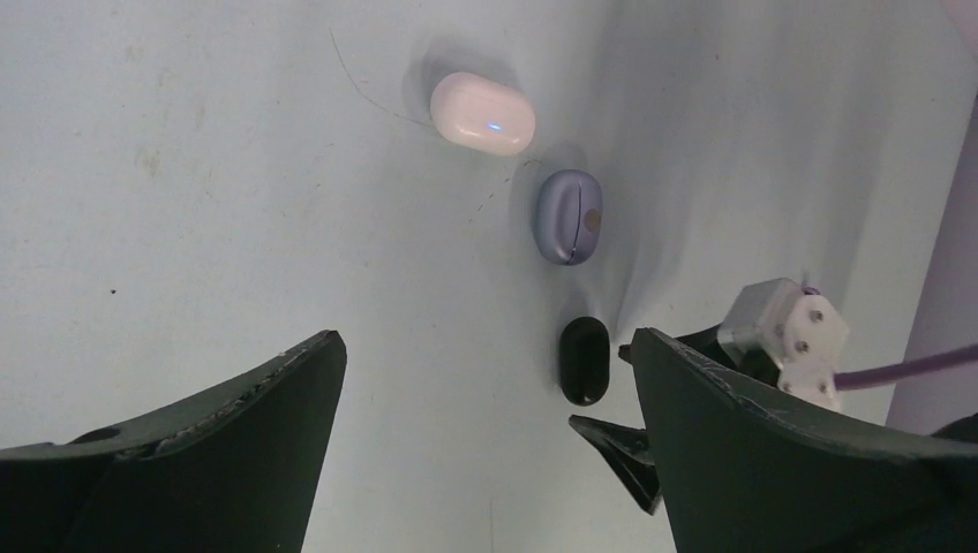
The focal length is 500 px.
the white charging case width across: 0.039m
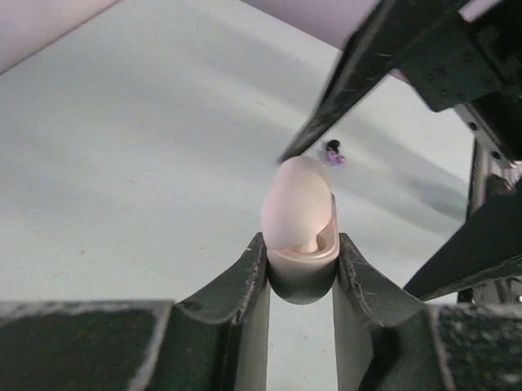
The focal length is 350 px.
the white earbud width across: 0.025m
